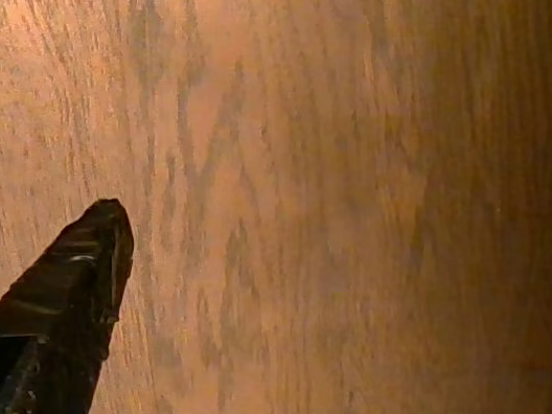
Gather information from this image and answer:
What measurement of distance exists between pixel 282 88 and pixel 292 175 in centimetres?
5.0

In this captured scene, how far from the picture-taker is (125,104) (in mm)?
373

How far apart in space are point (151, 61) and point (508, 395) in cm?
34.7

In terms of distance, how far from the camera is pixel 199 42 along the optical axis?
37.1cm

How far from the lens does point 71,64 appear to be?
363 mm

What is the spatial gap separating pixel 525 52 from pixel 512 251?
0.130m

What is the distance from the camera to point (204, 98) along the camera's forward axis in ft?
1.248

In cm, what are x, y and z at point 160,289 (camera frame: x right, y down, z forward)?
(-6.8, 5.0, 40.8)

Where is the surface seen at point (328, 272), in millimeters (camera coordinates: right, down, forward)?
(34, 42, 427)

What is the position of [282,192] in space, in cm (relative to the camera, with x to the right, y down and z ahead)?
(0.5, -0.8, 40.5)

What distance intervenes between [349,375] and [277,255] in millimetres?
106

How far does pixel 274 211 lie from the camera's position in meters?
0.407

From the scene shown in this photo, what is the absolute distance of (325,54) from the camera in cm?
38.6

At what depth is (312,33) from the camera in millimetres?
381

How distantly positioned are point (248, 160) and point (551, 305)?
0.247 meters

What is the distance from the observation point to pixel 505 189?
43.2 cm

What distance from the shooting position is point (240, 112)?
0.386 m

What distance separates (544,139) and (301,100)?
0.162 m
